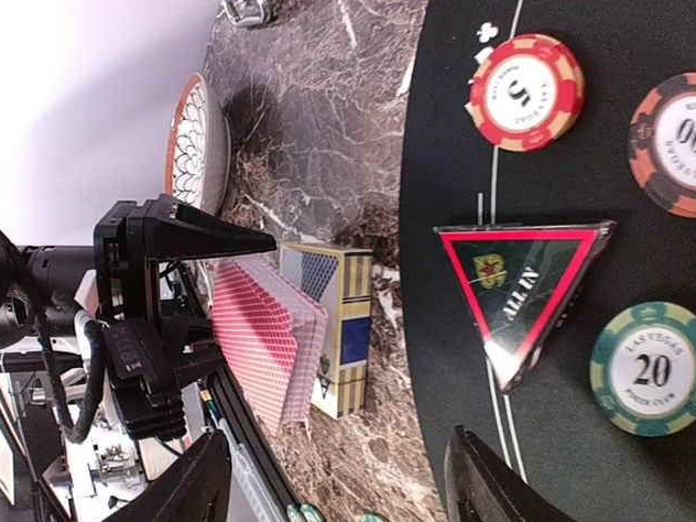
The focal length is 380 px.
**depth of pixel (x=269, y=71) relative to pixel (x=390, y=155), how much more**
About 10.7cm.

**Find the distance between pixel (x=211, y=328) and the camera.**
It's about 24.5cm away.

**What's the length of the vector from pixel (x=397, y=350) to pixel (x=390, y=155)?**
Somewhere around 9.5cm.

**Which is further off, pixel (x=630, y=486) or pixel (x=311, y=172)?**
Pixel (x=311, y=172) is farther.

